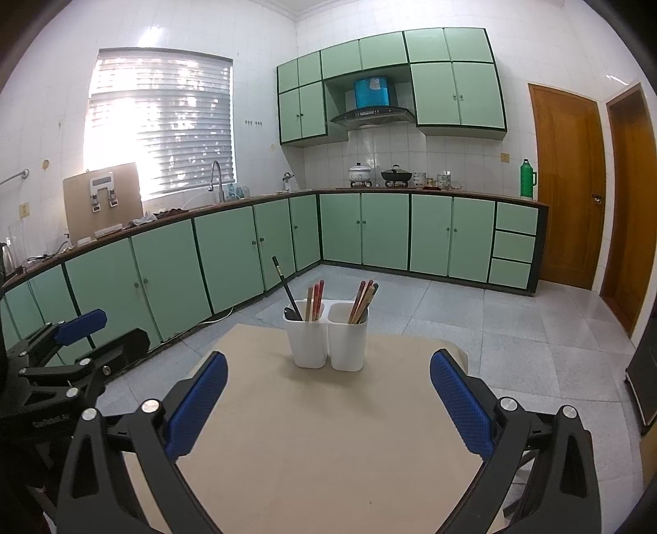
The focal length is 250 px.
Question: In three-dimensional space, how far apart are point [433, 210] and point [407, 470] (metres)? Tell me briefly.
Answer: Roughly 2.00 m.

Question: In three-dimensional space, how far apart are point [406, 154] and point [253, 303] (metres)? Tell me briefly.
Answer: Roughly 2.10 m.

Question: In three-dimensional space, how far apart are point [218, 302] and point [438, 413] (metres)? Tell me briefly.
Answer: Roughly 1.62 m.

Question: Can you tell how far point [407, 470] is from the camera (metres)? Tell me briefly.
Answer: Its depth is about 0.26 m.

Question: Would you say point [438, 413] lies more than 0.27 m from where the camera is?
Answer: Yes.

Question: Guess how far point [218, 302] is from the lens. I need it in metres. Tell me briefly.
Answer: It's 1.66 m away.

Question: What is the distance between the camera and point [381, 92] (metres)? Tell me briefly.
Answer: 1.94 m from the camera.

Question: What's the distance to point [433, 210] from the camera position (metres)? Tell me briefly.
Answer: Maybe 1.91 m.

